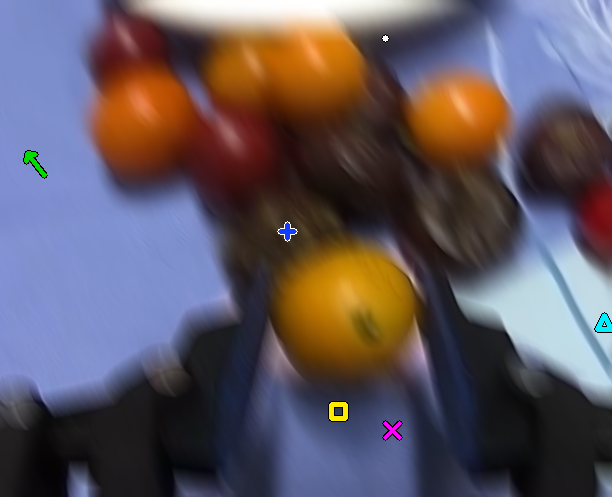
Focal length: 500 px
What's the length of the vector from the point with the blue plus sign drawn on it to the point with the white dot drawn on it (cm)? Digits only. 12.6
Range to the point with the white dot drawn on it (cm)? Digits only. 22.4
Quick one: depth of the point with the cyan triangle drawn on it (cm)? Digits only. 15.4
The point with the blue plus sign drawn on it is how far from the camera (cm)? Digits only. 15.3
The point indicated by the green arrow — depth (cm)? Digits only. 20.6
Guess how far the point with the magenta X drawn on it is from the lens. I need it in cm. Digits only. 14.7
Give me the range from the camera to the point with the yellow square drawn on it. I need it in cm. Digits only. 15.1
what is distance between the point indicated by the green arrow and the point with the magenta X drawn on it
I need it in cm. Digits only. 19.3
